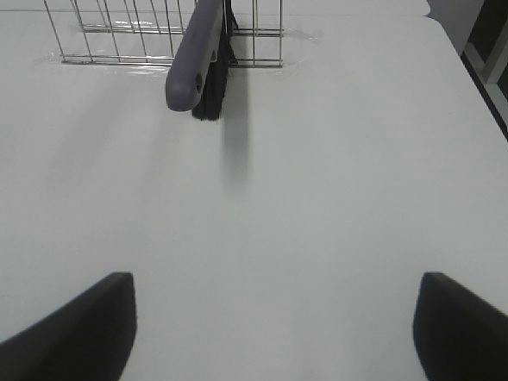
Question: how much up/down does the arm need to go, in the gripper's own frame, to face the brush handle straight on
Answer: The gripper's vertical error to the brush handle, expressed in its own frame, is 2.0 inches up.

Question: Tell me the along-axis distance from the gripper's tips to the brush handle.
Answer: The remaining forward travel before the fingers are even with the brush handle is 11.9 inches.

